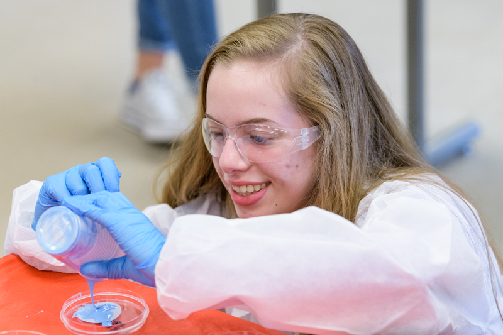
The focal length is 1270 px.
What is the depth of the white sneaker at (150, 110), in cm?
326.5
